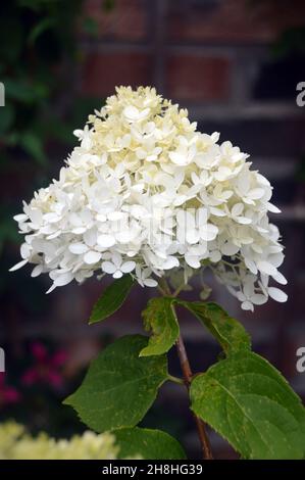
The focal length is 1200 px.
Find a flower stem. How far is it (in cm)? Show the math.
Location: (188, 383)
Endpoints: (179, 337), (208, 459)
Size in the image = √((208 - 179)² + (459 - 337)²) = 125 px
Actual size ≈ 9.4 cm
Depth = focal length × actual size / size in the image = 1200 × 9.4 / 125 = 90.2 cm
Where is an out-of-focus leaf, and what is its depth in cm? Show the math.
Location: (33, 147)
Endpoints: (24, 133), (44, 163)
Size in the image = √((44 - 24)² + (163 - 133)²) = 36 px
Actual size ≈ 4.1 cm
Depth = focal length × actual size / size in the image = 1200 × 4.1 / 36 = 136.7 cm
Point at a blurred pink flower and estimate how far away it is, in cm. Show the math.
Location: (45, 367)
Endpoints: (40, 382), (49, 353)
Size in the image = √((49 - 40)² + (382 - 353)²) = 30 px
Actual size ≈ 3.5 cm
Depth = focal length × actual size / size in the image = 1200 × 3.5 / 30 = 140.0 cm
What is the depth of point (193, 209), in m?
0.854
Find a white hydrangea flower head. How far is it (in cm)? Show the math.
Location: (154, 205)
Endpoints: (40, 189), (276, 228)
Size in the image = √((276 - 40)² + (228 - 189)²) = 239 px
Actual size ≈ 17.3 cm
Depth = focal length × actual size / size in the image = 1200 × 17.3 / 239 = 86.9 cm
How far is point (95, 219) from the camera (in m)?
0.851
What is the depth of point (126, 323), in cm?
148.7
